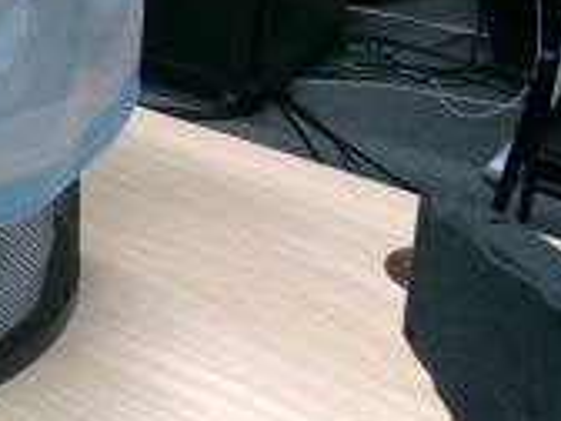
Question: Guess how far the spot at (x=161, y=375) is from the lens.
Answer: Approx. 386 mm.

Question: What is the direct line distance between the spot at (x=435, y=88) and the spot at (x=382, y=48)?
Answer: Approx. 302 mm.

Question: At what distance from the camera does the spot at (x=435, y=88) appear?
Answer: Approx. 2325 mm.

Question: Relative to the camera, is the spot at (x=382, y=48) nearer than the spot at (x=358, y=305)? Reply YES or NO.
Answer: NO.

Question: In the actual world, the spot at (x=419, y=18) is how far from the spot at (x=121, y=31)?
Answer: Approx. 2332 mm.

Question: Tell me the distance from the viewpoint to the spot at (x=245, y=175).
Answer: Approx. 569 mm.

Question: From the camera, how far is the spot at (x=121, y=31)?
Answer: Approx. 315 mm.

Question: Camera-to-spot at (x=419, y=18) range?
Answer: Approx. 2521 mm.

